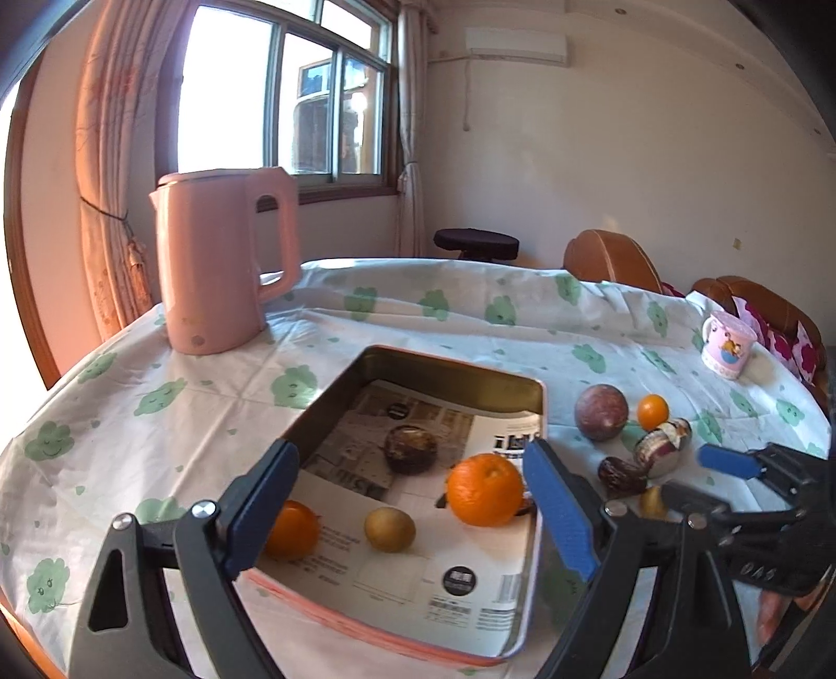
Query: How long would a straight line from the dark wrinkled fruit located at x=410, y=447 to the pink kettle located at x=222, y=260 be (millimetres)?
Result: ~286 mm
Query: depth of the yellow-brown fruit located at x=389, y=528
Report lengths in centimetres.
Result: Depth: 14.7 cm.
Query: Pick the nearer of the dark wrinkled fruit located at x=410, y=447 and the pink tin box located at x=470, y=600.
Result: The pink tin box.
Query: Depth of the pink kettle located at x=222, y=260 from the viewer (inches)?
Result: Looks like 11.9 in.
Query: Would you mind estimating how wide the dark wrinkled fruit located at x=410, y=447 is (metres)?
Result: It measures about 0.036 m.
